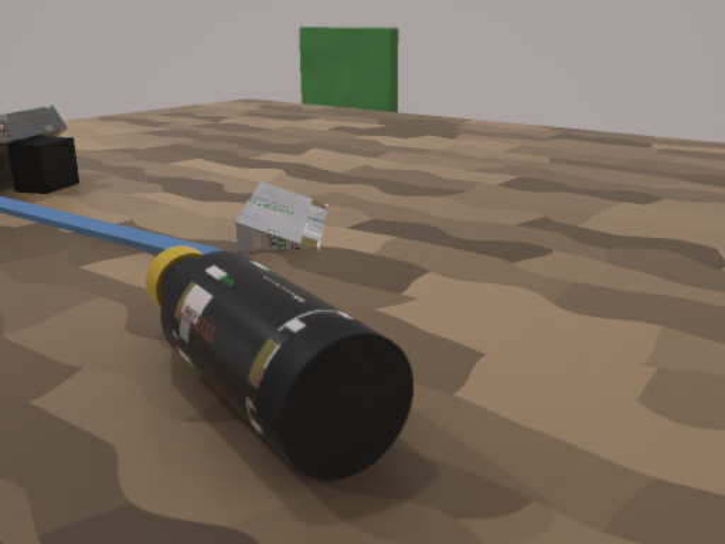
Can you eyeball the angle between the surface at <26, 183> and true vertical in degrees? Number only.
0
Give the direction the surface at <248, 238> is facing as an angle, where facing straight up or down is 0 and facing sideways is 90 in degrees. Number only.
90
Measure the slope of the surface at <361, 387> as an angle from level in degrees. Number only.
90
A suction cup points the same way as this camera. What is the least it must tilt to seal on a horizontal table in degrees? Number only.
71
